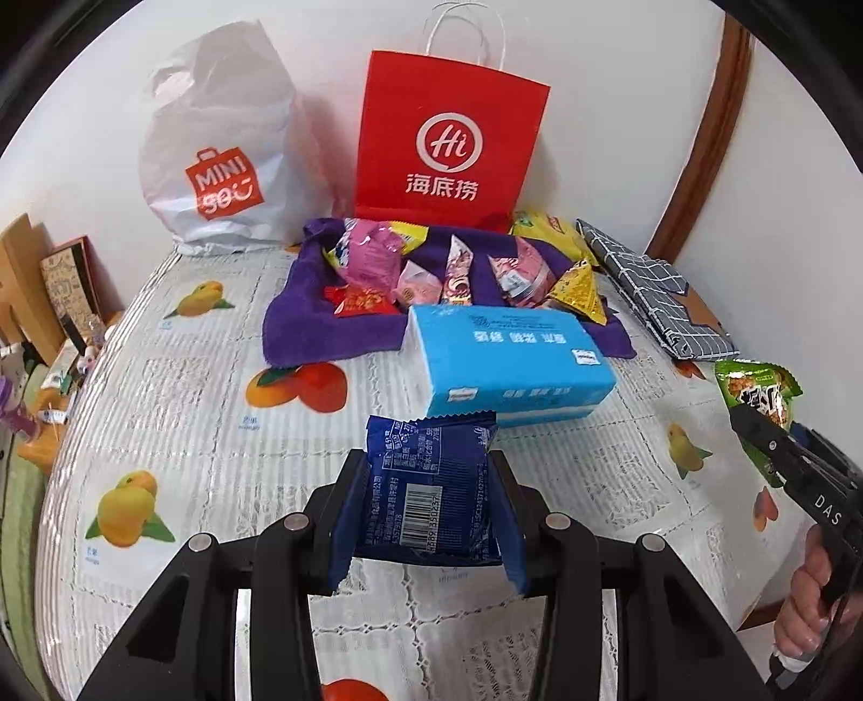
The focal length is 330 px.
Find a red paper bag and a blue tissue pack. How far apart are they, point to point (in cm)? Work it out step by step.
Red paper bag: at (447, 132), depth ≈ 33.3 cm
Blue tissue pack: at (528, 366), depth ≈ 22.0 cm
Offset in the image plane ≈ 29.8 cm
Depth offset = 33.3 − 22.0 = 11.3 cm
Distance = √(offset in the image plane² + depth offset²) = √(29.8² + 11.3²) = 31.9 cm
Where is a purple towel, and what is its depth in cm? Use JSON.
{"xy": [303, 332], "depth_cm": 24.8}
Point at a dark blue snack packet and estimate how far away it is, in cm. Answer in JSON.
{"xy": [426, 493], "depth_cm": 10.7}
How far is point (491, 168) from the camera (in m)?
0.372
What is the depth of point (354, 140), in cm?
39.9
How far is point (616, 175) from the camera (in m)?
0.488
